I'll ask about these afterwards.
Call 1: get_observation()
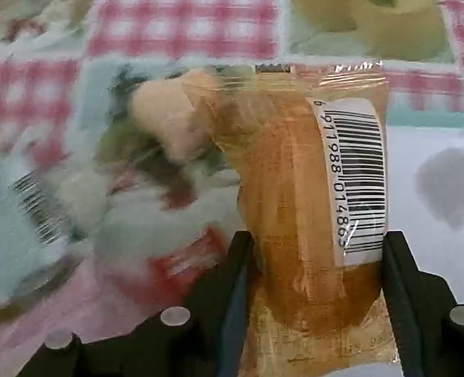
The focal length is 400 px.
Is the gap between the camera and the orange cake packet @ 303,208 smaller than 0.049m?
no

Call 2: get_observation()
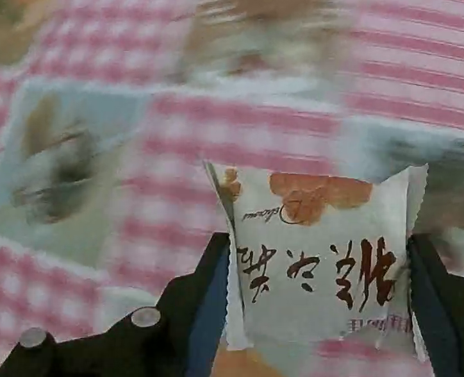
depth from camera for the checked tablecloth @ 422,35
about 0.234m

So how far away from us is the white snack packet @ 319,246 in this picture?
about 0.120m

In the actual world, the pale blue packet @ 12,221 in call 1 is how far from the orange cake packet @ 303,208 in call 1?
about 0.139m

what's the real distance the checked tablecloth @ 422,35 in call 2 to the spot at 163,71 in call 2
about 0.181m

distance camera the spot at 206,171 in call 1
about 0.213m

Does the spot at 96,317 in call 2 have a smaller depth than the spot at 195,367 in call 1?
no

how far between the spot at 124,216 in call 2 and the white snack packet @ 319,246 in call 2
about 0.148m

